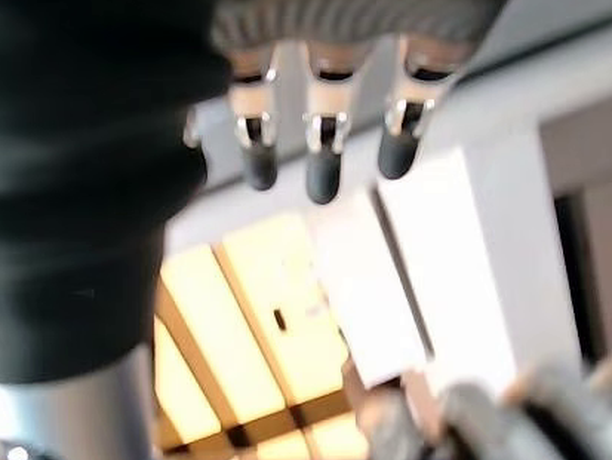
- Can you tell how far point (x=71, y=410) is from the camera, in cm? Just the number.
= 6.5
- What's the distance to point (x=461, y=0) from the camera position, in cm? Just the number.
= 8.8
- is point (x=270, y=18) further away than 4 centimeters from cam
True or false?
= True
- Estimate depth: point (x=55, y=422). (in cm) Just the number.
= 6.4
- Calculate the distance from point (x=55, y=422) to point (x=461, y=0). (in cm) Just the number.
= 9.5
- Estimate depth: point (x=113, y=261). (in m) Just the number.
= 0.059
